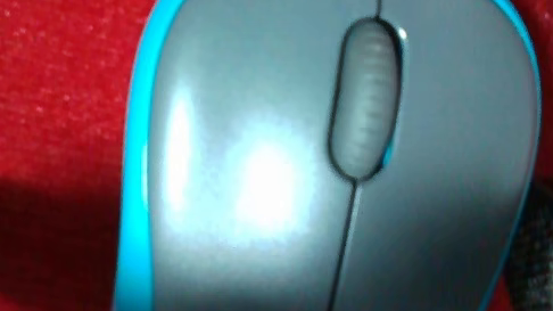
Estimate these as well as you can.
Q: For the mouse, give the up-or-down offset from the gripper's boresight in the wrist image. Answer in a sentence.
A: Measured in the wrist cam image, the mouse's vertical distance from the end effector's aim line is 3 centimetres up.
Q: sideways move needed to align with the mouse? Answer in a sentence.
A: In the left-right direction, the mouse is displaced from the claw by 1 centimetre to the right.
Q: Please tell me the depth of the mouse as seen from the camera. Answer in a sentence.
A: The range from the camera to the mouse is 9 centimetres.
